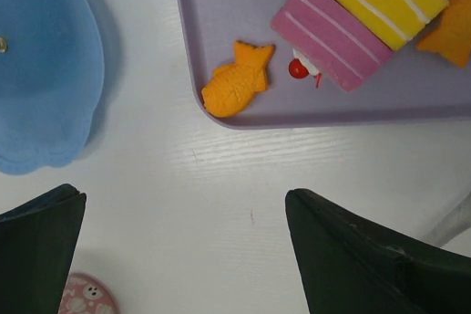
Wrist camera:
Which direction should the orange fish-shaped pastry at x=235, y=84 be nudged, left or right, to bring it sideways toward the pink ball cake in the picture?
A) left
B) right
B) right

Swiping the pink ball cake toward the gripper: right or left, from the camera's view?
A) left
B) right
A) left

